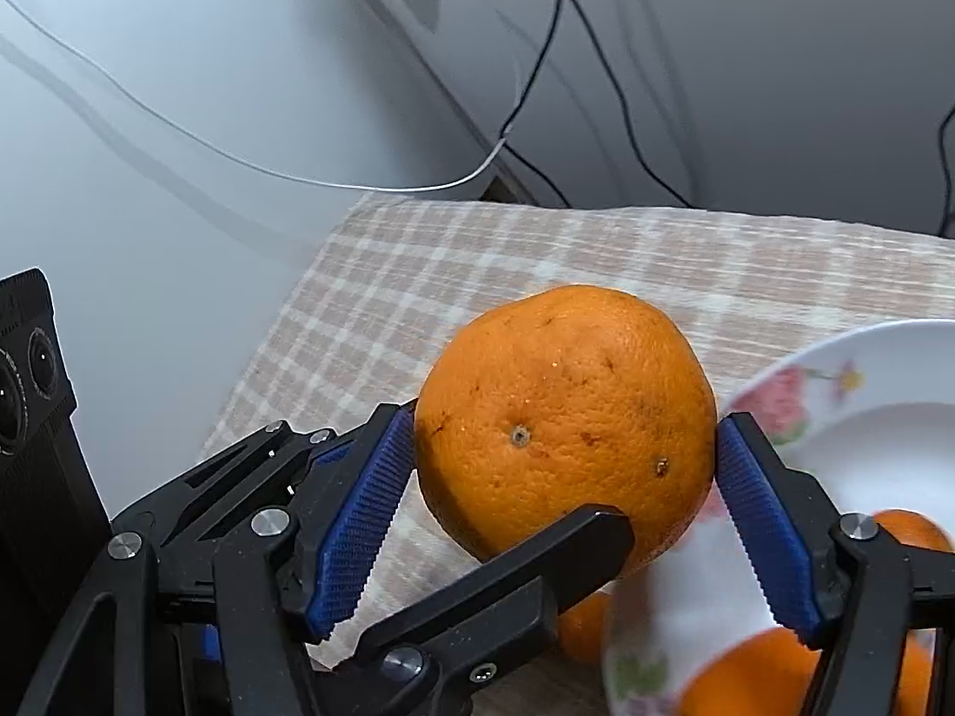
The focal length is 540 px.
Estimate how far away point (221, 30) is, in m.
0.35
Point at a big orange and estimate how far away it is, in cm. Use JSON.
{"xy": [565, 422], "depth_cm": 10.0}
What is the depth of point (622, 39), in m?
0.38
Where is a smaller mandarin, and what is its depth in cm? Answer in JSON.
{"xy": [915, 527], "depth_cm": 10.8}
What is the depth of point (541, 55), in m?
0.40
